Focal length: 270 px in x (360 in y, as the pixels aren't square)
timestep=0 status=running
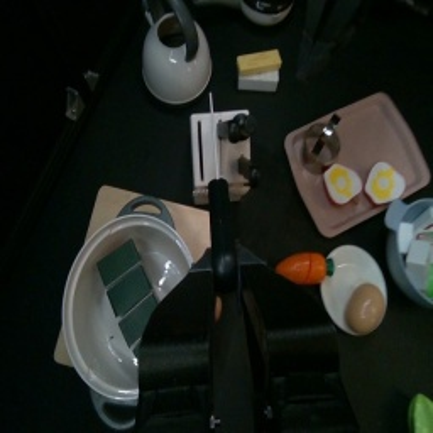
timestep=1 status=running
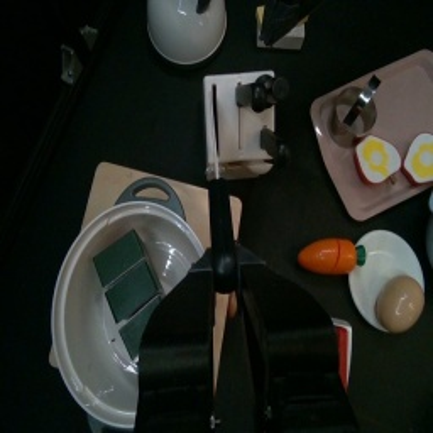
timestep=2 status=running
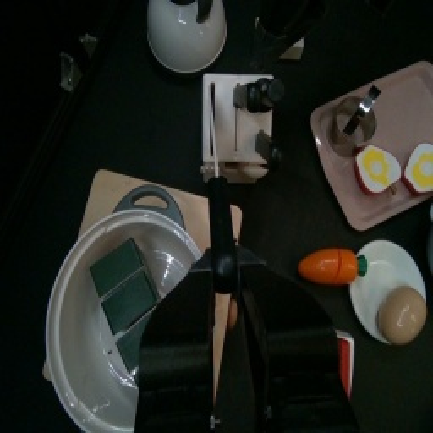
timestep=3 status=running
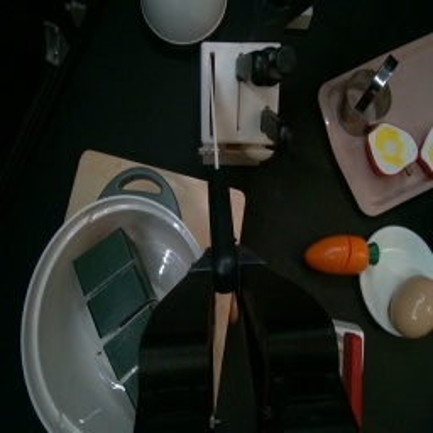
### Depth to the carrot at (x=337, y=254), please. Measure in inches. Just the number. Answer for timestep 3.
11.5

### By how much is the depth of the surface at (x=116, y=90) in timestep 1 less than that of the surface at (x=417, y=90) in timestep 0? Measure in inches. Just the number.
3.2

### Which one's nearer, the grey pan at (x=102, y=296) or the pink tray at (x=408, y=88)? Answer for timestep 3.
grey pan

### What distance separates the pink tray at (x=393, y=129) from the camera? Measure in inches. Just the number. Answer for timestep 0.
17.5

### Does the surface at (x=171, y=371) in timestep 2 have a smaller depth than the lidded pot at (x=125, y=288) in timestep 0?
Yes

